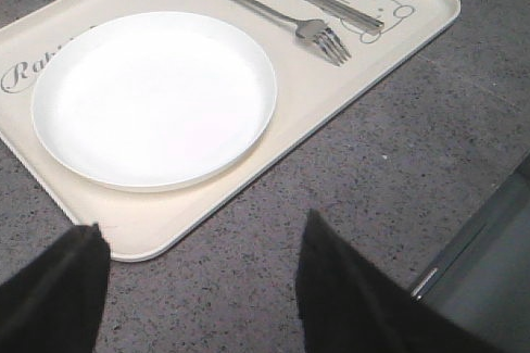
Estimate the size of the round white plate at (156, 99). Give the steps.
True size ≈ 18.1 cm
Opposite edges: (33, 101), (275, 101)
Size in pixels = 275 − 33 = 242 px
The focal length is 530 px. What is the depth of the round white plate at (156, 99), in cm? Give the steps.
Depth = focal length × true size ÷ size in pixels = 530 × 18.1 ÷ 242 = 39.6 cm
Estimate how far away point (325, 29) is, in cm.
44.5
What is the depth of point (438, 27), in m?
0.45
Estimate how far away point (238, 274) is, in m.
0.32
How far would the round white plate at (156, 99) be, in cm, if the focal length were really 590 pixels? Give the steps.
Depth = focal length × true size ÷ size in pixels = 590 × 18.1 ÷ 242 = 44.1 cm
